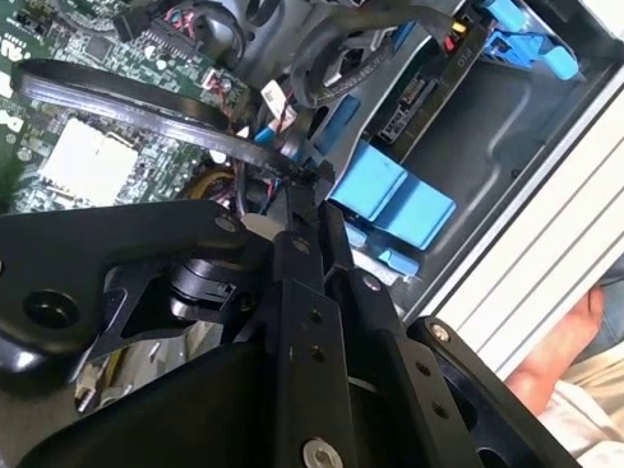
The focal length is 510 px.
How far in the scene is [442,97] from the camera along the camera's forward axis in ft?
0.68

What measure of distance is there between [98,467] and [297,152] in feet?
0.62

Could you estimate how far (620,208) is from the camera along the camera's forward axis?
0.46 meters

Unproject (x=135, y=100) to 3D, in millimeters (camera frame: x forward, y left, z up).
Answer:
(144, 51, 39)

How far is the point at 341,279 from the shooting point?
0.13 meters

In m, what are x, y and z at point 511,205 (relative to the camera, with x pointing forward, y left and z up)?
(0.219, -0.084, 0.012)

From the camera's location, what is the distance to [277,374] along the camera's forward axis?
7.5cm

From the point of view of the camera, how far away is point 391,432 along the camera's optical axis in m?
0.08

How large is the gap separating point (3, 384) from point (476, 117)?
254mm

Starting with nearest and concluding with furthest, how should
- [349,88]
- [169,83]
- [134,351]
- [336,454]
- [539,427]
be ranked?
[336,454] → [539,427] → [349,88] → [169,83] → [134,351]

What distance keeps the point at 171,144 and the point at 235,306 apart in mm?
229

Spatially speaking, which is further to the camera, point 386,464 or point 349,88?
point 349,88

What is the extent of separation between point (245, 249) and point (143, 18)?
20.6 centimetres

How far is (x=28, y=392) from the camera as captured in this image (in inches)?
2.51

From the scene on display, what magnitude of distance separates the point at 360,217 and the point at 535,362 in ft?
1.69

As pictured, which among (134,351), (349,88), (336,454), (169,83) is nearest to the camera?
(336,454)

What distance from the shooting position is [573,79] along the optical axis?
8.78 inches

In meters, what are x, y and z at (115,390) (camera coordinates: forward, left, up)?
(0.337, 0.135, -0.108)

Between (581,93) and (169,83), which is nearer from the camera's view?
(581,93)

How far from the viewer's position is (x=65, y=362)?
64mm

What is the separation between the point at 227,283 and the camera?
10.7cm

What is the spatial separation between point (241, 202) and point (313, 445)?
0.20 meters

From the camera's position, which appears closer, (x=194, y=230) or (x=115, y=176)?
(x=194, y=230)
